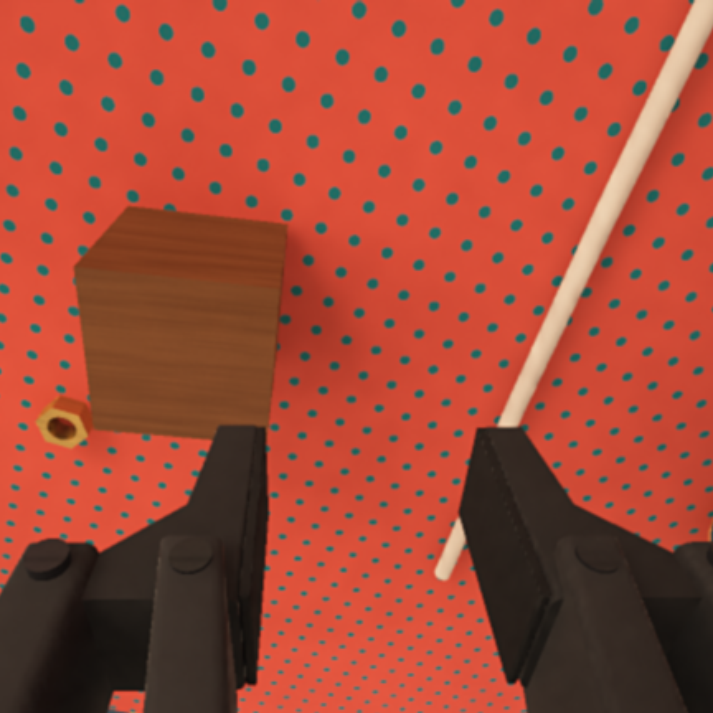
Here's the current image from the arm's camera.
The distance from the camera to the cube at pixel (180,322) is 5 inches.
The lateral shift required before the jaws line up with the nut at pixel (61,429) is 3 inches left.
In the gripper's forward direction, the gap from the tips to the nut at pixel (61,429) measures 3 inches.
The Euclidean distance from the gripper fingertips to pixel (106,114) is 4 inches.
